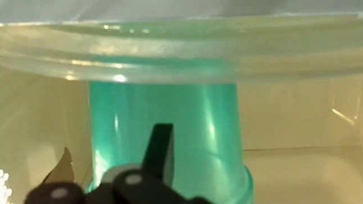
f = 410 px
Q: How far does the camera sit from pixel (356, 16), in cm? Digits only.
A: 15.2
Q: Pixel (310, 202) and pixel (128, 150): which of them is farther from the lens?
A: pixel (310, 202)
Q: I'm trying to tell which is farther from the camera, pixel (16, 120) or pixel (220, 32).
A: pixel (16, 120)
